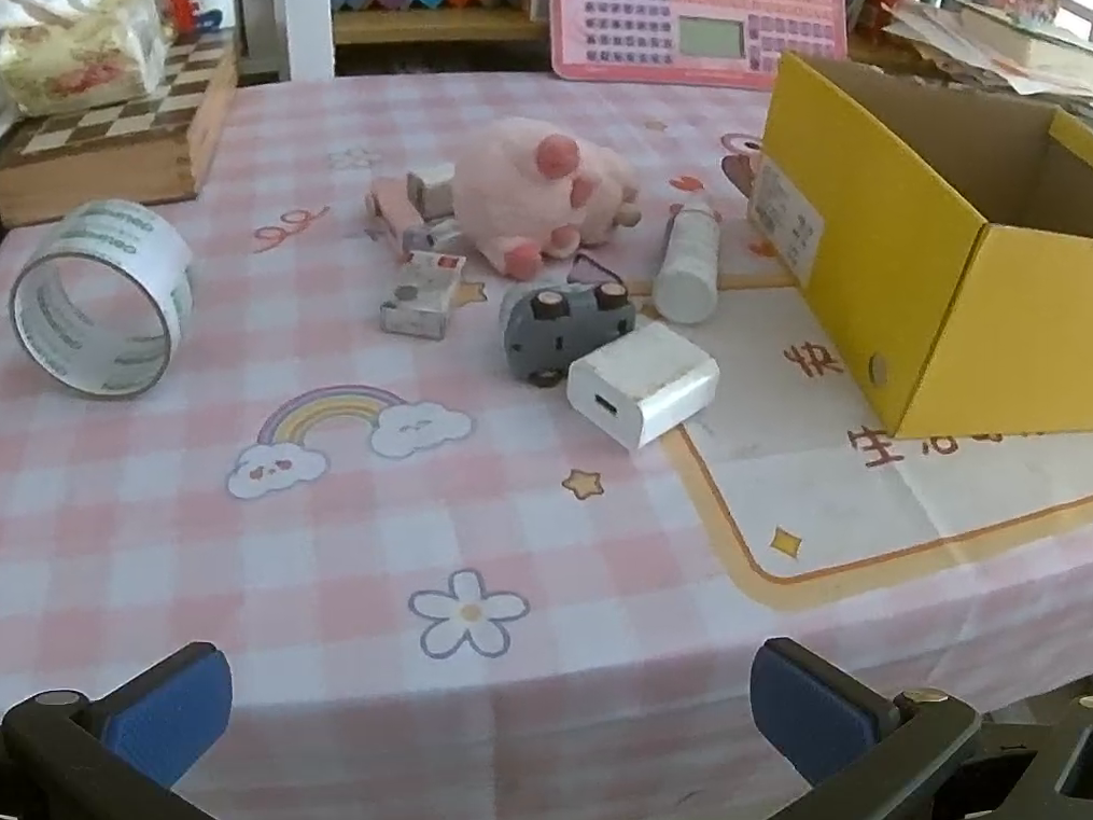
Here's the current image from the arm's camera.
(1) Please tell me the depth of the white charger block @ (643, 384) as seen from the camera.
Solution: 32.5 centimeters
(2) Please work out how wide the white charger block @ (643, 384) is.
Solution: 5.8 centimeters
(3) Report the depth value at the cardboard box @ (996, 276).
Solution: 28.0 centimeters
